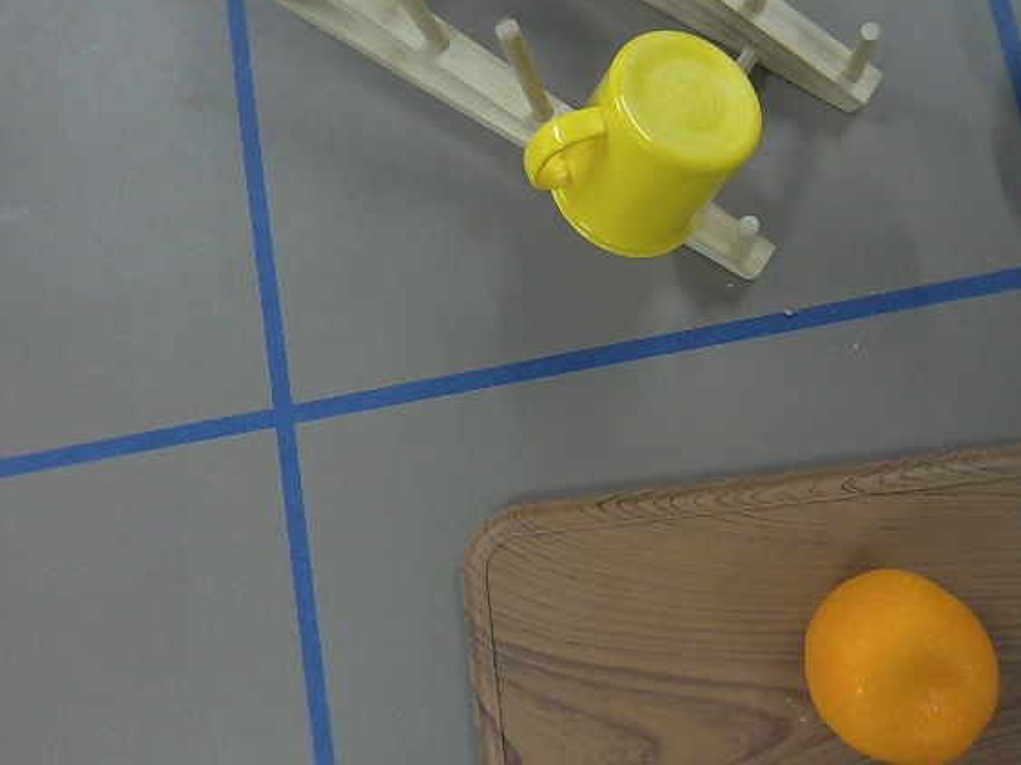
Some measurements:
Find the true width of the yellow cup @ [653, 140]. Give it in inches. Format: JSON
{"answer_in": 2.6}

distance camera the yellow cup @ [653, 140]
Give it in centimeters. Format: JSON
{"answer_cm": 31.8}

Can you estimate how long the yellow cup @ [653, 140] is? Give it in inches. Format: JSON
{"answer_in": 3.8}

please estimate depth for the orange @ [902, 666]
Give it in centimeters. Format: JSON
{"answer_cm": 32.7}

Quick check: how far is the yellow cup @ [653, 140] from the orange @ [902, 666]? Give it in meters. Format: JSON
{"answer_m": 0.225}

